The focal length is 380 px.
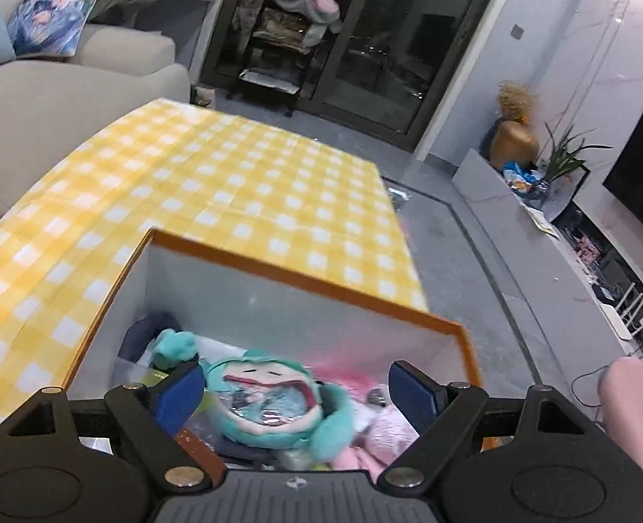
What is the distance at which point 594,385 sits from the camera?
1086 mm

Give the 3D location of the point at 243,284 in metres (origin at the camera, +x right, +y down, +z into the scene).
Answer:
(-0.063, 0.018, 0.299)

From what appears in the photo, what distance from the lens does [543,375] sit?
1.20m

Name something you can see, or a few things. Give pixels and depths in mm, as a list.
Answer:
- beige sofa (43, 109): 554 mm
- teal plush (269, 405): 267 mm

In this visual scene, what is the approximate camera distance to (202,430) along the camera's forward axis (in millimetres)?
242

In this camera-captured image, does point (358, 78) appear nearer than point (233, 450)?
No

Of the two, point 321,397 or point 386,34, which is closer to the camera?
point 321,397

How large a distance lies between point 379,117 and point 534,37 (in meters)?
1.34

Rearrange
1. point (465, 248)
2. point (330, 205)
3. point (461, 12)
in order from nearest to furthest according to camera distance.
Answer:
point (330, 205) < point (465, 248) < point (461, 12)

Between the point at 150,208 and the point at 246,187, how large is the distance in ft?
0.57

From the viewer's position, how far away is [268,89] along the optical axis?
215.4 cm

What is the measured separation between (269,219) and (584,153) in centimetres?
193.4

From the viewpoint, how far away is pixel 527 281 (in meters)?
1.61

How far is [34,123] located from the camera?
51.0 centimetres

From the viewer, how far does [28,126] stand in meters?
0.50

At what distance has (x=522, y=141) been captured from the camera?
6.367 ft

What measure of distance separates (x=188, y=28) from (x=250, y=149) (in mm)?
1876

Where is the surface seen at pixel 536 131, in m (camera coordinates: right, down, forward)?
(1.375, -0.833, 2.000)
